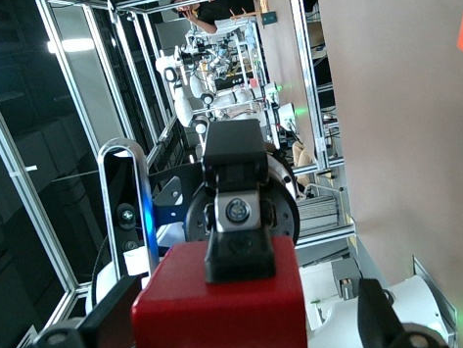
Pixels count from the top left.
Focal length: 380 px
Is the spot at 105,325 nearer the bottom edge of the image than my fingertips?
yes
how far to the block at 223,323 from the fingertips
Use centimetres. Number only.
5.2
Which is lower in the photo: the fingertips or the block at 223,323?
the block at 223,323
